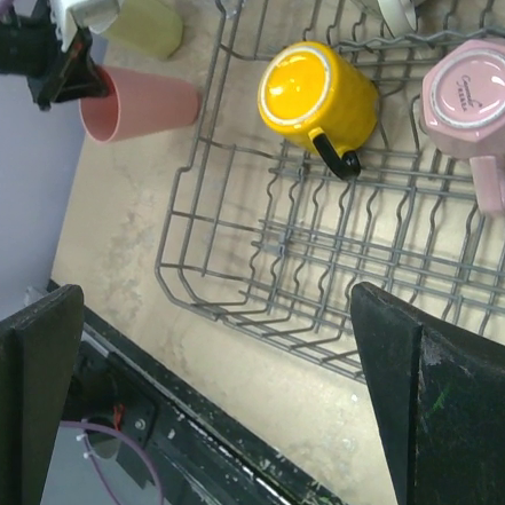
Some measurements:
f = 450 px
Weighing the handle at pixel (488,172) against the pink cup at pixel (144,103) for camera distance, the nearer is the handle.
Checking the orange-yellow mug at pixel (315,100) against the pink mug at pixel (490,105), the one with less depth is the pink mug.
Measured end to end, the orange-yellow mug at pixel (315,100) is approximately 11.4 centimetres.
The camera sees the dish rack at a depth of 50.4 centimetres.
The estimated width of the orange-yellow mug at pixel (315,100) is 8.0 centimetres.
